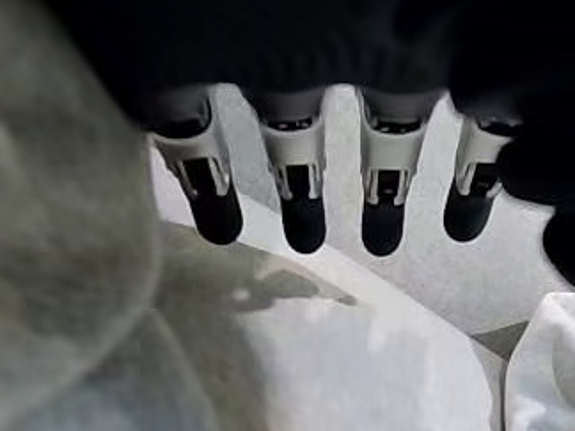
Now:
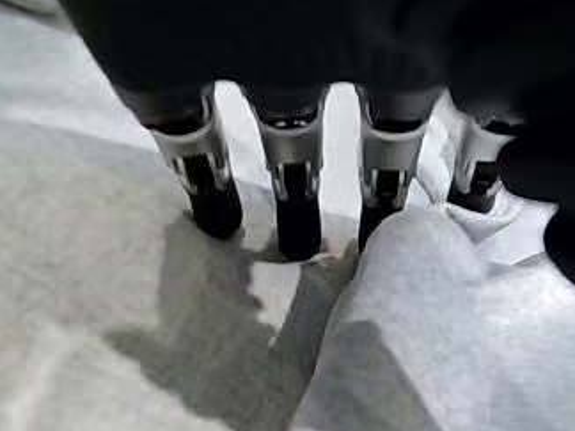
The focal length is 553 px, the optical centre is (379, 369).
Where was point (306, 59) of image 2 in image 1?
on the gripper
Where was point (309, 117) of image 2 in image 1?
on the gripper
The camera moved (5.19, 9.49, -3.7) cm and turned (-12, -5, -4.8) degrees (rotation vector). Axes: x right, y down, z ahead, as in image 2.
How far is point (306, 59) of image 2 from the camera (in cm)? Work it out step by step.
In image 1: it moves with the camera, so can't triangulate
Estimated depth ~ 7.6 cm
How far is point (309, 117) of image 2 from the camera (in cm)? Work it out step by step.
In image 1: it moves with the camera, so can't triangulate
Estimated depth ~ 10.7 cm
